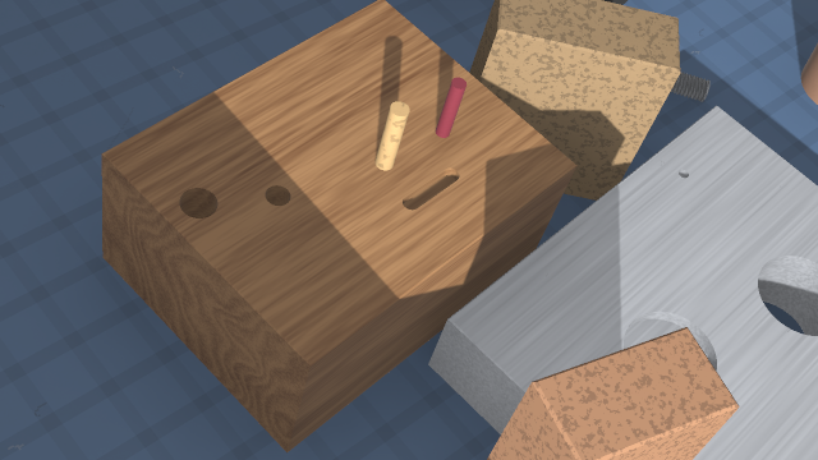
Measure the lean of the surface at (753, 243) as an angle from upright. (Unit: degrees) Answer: roughly 90 deg
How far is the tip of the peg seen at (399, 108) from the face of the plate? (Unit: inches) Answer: roughly 1in
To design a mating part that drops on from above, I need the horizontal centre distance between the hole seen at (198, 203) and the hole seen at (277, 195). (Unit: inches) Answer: roughly 1in
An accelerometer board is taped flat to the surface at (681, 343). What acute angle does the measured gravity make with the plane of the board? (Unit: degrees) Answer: roughly 90 deg
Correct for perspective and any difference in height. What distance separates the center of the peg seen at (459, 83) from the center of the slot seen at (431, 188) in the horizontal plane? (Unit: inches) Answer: roughly 1in
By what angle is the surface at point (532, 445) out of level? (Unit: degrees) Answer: roughly 90 deg
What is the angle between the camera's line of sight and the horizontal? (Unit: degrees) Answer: roughly 52 deg
